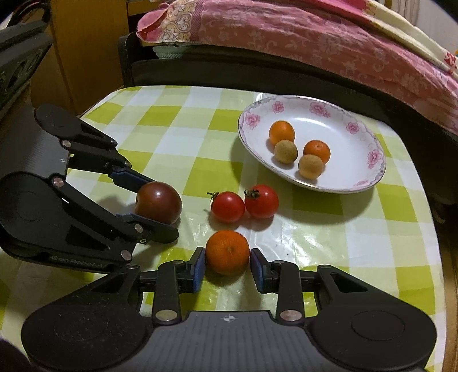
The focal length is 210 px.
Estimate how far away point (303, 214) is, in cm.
19.6
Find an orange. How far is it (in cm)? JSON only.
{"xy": [227, 252], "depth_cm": 13.7}
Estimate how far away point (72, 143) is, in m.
0.117
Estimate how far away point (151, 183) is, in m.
0.167
